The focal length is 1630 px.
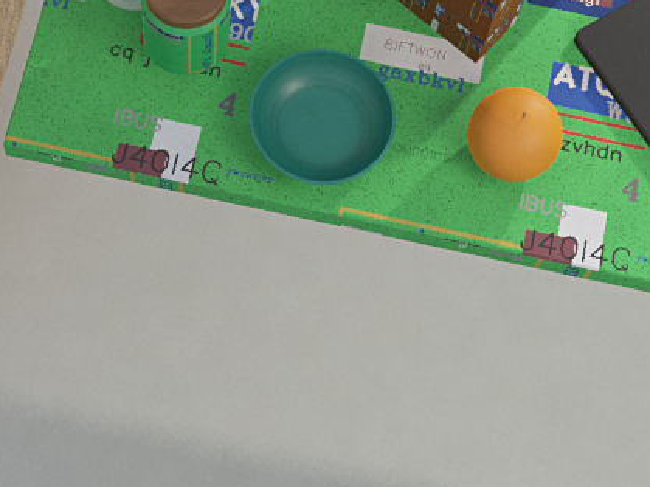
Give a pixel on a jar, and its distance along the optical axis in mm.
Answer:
(185, 11), 1368 mm

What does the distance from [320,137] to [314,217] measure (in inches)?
2.83

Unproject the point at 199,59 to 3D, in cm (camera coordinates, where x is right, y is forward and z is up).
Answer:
(-11.1, 143.1, 16.2)

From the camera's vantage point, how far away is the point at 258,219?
2.316 metres

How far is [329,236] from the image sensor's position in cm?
231.6

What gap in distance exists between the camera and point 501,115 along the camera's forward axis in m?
1.394

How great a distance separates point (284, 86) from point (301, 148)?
0.059 m

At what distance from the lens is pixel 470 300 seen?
7.550 ft

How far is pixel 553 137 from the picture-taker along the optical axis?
1401mm

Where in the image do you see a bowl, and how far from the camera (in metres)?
(321, 117), 1.457 metres

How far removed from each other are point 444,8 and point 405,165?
143 mm

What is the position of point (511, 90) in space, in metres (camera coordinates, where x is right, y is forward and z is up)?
(0.160, 1.411, 0.132)

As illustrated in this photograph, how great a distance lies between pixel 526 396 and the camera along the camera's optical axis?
2263 mm

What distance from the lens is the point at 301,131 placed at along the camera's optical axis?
145.1 cm

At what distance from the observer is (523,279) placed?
7.603ft
